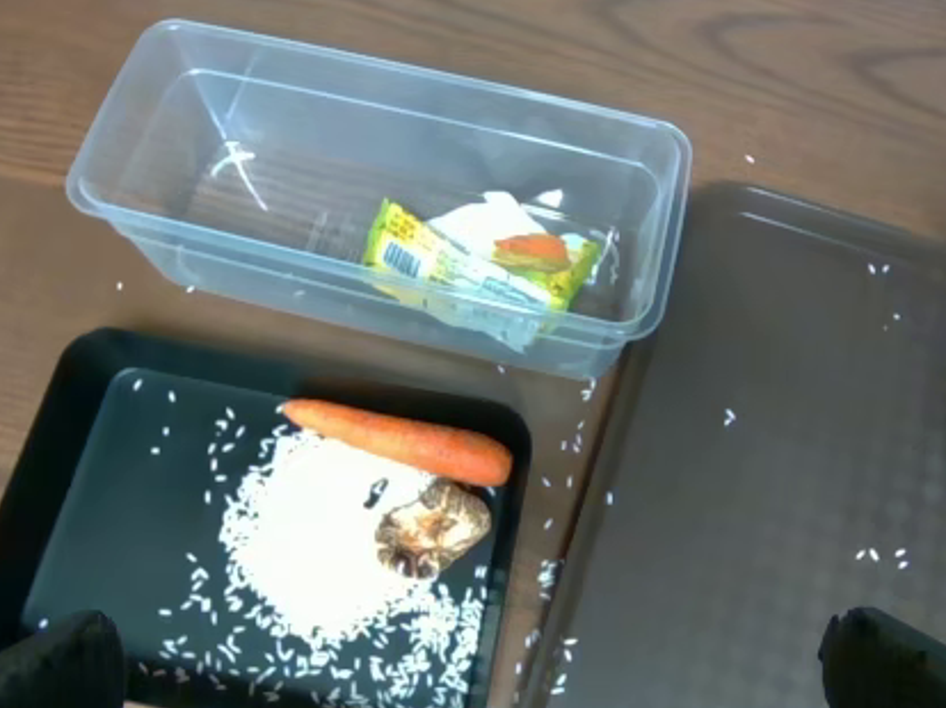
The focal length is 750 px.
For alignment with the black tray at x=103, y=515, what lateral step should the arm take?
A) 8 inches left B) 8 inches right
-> A
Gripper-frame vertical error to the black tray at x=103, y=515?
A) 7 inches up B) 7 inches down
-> B
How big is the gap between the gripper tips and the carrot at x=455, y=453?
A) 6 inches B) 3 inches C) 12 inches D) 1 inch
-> C
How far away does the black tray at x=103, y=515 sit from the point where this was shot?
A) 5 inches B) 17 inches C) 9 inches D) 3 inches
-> B
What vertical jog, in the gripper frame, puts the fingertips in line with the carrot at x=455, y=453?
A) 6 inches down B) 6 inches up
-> A
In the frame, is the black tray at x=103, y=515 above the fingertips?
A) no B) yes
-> B
